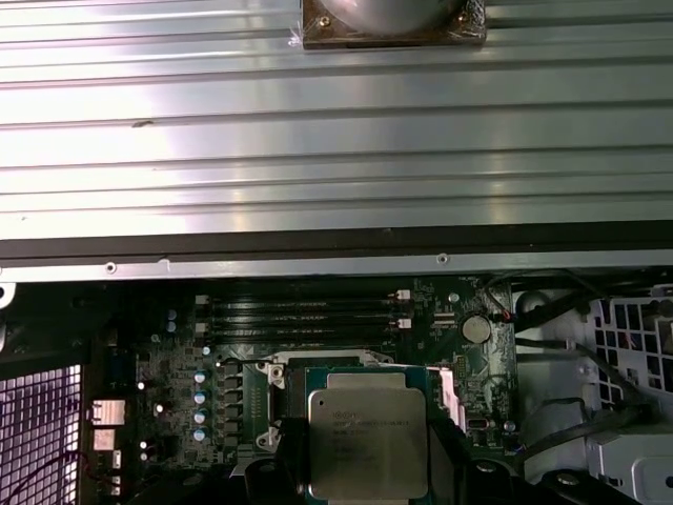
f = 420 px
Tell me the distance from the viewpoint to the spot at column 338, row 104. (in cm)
35.8 cm.
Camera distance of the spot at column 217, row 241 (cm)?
17.1 cm.
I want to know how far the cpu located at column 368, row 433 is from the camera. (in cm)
14.3 cm.
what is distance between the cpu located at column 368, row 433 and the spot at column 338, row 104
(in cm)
28.9 cm.
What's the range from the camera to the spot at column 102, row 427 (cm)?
28.6 cm.
